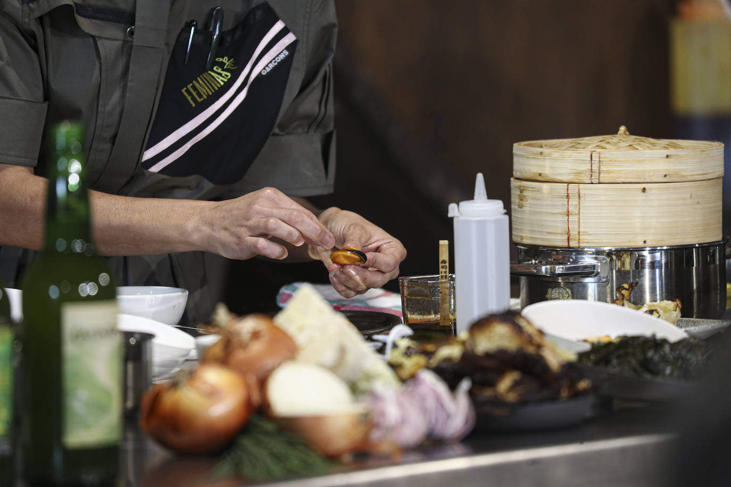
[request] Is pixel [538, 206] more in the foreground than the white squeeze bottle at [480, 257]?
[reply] no
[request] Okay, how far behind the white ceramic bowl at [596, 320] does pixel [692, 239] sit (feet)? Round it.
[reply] 1 foot
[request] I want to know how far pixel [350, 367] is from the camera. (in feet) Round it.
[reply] 4 feet
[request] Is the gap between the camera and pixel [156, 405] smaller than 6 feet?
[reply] yes
